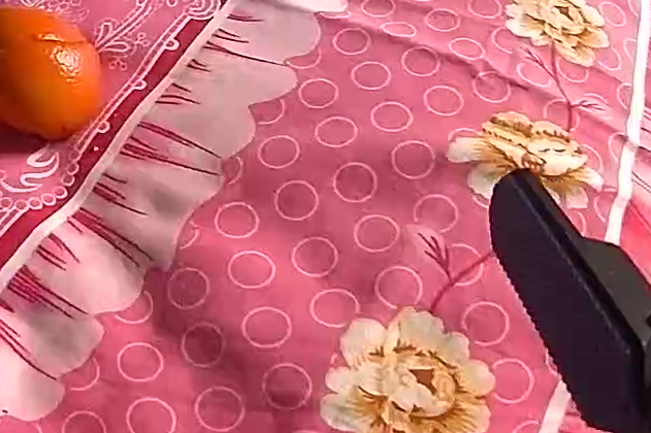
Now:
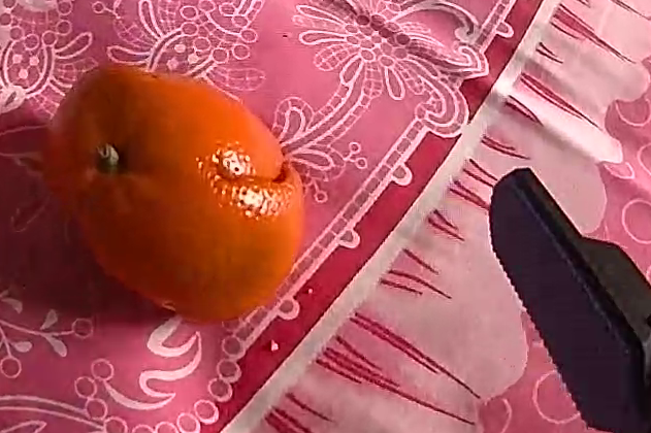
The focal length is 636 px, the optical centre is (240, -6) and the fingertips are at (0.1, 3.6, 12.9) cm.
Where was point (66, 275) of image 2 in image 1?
out of view
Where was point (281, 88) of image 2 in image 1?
[99, 15]
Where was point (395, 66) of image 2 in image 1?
out of view
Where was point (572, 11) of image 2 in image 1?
out of view
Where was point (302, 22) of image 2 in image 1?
out of view
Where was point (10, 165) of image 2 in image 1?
out of view
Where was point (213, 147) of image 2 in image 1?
[35, 29]
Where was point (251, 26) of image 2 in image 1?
out of view
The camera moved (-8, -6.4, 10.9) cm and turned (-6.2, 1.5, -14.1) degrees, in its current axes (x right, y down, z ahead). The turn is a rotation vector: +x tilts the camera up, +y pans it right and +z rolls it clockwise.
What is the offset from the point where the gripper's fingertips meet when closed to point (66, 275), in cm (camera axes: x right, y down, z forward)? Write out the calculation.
Match in image 1: out of view, so can't triangulate
Estimated depth ≈ 13.8 cm
Right of the camera ≈ -4.2 cm
Down from the camera ≈ 6.8 cm
From the fingertips = (right, down, depth) - fingertips = (-4.2, 6.8, 13.8) - (0.1, 3.6, 12.9) = (-4.3, 3.2, 0.9) cm
Between the fingers? no
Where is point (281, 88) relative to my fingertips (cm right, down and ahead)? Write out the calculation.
Match in image 1: (99, 15)
Lens distortion: small
Without the rotation = (99, 15) rotated by (6.2, -1.5, 14.1) degrees = (88, -91)
Parallax in x = 88 - 281 = -193 px
Pixels from centre = 88 - 240 = -152 px
Depth = (focal length * move right - pixels from centre * move ahead) / parallax = (636 * (-8) - (-152) * 10.9) / (-193) = (-5088 - (-1656.8)) / (-193) = -3431.2 / (-193) = 17.8 cm
Right of the camera = (x - centre x) * depth / focal length = (281 - 240) * 17.8 / 636 = 1.1 cm
Down from the camera = (y - centre y) * depth / focal length = (88 - (-6)) * 17.8 / 636 = 2.6 cm
From the fingertips = (right, down, depth) - fingertips = (1.1, 2.6, 17.8) - (0.1, 3.6, 12.9) = (1.0, -1.0, 4.9) cm
Between the fingers? no
